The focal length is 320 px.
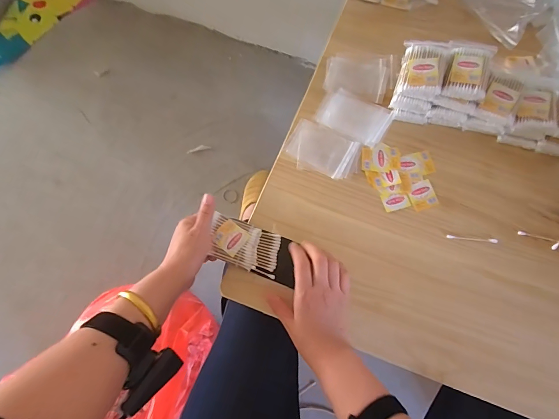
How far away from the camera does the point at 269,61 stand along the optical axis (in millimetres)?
1095

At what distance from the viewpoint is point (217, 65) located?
111.9 cm

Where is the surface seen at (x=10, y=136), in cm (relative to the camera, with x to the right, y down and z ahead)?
(-75.6, -20.7, 101.4)

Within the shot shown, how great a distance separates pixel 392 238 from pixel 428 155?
0.477 ft

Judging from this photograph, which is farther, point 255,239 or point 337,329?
point 255,239

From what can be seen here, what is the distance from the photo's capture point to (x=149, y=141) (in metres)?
1.06

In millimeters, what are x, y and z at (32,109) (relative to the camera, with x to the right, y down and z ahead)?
(-759, -312, 1100)

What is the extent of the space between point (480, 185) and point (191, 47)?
1032 millimetres

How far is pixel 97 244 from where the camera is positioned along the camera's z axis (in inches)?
39.16

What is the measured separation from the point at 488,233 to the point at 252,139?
0.81 m

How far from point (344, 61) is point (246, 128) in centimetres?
60.6

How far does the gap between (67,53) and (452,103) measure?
1276 millimetres

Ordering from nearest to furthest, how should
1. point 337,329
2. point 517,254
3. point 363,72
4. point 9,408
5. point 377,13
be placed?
point 9,408 < point 337,329 < point 517,254 < point 363,72 < point 377,13

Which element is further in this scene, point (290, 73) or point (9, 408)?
point (290, 73)

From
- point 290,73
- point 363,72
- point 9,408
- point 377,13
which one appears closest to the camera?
point 9,408

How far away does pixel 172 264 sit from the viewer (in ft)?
1.33

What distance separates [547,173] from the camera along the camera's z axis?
454mm

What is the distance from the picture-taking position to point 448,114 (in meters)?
0.45

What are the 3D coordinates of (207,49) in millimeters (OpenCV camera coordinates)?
(-236, -540, 1123)

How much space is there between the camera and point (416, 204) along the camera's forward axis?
18.19 inches

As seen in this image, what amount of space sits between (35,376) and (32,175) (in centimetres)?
92.4

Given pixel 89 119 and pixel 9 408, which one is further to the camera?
pixel 89 119

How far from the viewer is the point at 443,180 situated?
470 millimetres
